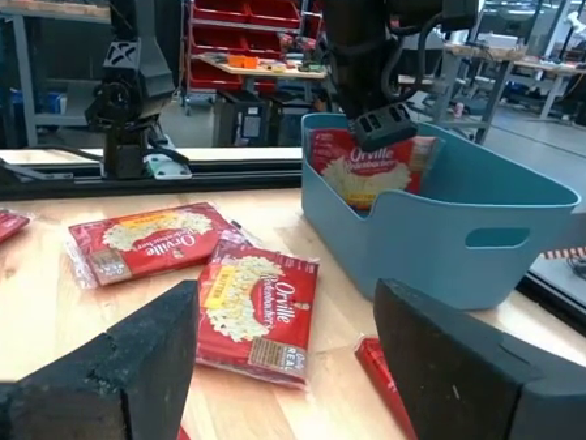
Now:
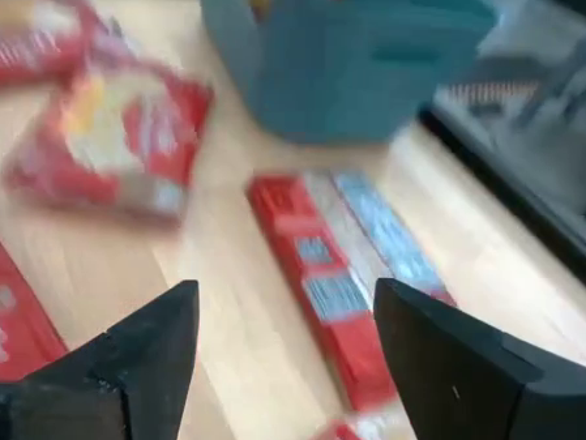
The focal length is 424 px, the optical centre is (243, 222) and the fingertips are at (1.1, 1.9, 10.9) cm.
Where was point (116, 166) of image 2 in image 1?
[248, 335]
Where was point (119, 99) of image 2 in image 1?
[246, 281]
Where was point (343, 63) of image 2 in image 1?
[438, 246]
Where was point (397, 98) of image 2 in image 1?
[493, 274]
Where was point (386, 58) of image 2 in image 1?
[479, 244]
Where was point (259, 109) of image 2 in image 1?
[362, 282]
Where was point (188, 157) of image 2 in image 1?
[305, 324]
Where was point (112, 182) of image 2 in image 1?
[246, 348]
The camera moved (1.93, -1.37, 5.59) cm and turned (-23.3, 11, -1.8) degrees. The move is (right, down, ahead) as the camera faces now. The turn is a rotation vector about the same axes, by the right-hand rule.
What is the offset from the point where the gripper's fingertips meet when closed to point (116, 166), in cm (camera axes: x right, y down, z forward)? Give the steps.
In image 1: (248, 335)
Lens distortion: small
Corrected for the turn = (248, 335) rotated by (23.3, -11, 1.8) degrees = (165, 158)
Disparity in x = 165 - 116 = 49 px
Pixels from centre = 165 - 243 = -78 px
Depth = (focal length * move right - pixels from centre * move ahead) / disparity = (424 * 1.93 - (-78) * 5.59) / 49 = (818.32 - (-436.02)) / 49 = 1254.34 / 49 = 25.6 cm
Right of the camera = (x - centre x) * depth / focal length = (116 - 243) * 25.6 / 424 = -7.7 cm
Down from the camera = (y - centre y) * depth / focal length = (166 - 222) * 25.6 / 424 = -3.4 cm
From the fingertips = (right, down, depth) - fingertips = (-7.7, -3.4, 25.6) - (1.1, 1.9, 10.9) = (-8.8, -5.3, 14.7) cm
If I closed now, would that point be between the fingertips? no
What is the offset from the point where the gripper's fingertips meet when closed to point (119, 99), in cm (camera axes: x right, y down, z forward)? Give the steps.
In image 1: (246, 281)
Lens distortion: small
Corrected for the turn = (246, 281) rotated by (23.3, -11, 1.8) degrees = (162, 103)
Disparity in x = 162 - 119 = 43 px
Pixels from centre = 162 - 243 = -81 px
Depth = (focal length * move right - pixels from centre * move ahead) / disparity = (424 * 1.93 - (-81) * 5.59) / 43 = (818.32 - (-452.79)) / 43 = 1271.11 / 43 = 29.6 cm
Right of the camera = (x - centre x) * depth / focal length = (119 - 243) * 29.6 / 424 = -8.7 cm
Down from the camera = (y - centre y) * depth / focal length = (99 - 222) * 29.6 / 424 = -8.6 cm
From the fingertips = (right, down, depth) - fingertips = (-8.7, -8.6, 29.6) - (1.1, 1.9, 10.9) = (-9.8, -10.5, 18.7) cm
If I closed now, would that point be between the fingertips? no
